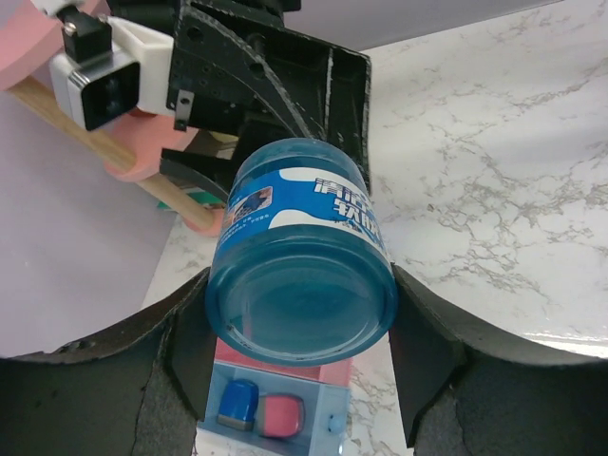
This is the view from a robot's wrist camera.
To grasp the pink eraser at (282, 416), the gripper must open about 47 mm.
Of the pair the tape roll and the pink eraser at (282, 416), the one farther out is the pink eraser.
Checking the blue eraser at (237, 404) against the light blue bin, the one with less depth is the light blue bin.
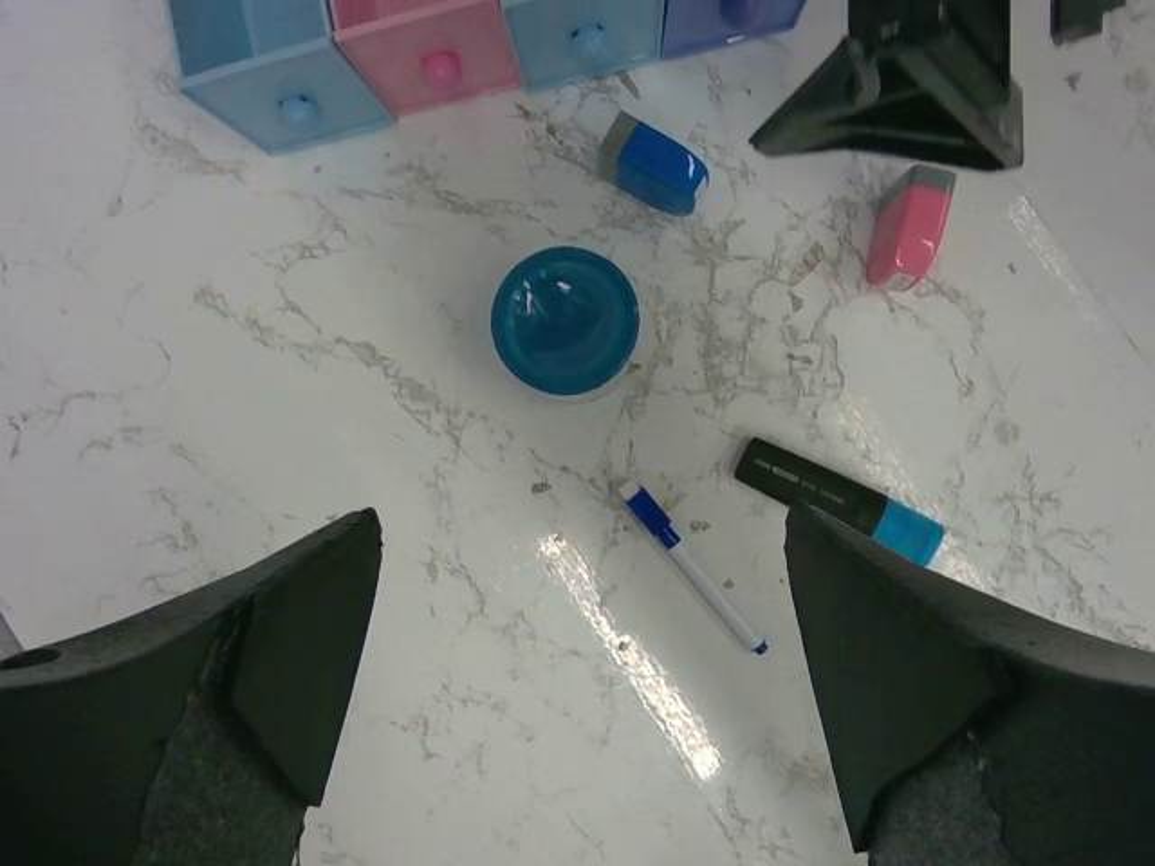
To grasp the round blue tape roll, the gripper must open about 64 mm.
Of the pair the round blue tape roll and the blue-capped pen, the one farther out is the blue-capped pen.
